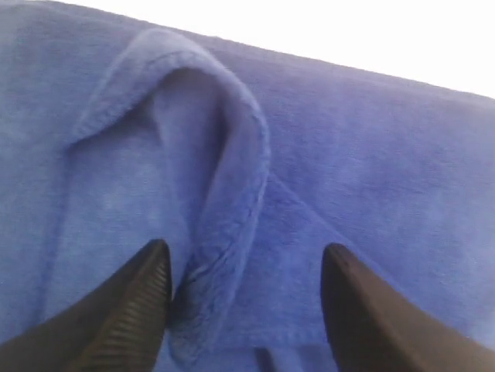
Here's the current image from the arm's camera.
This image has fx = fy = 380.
Measured left/right from the fingertips, the towel seen at x=136, y=123 sits 0.049 metres left.
In the pointing direction, the distance still to close between the jaws and the towel seen at x=136, y=123 is 0.069 metres.
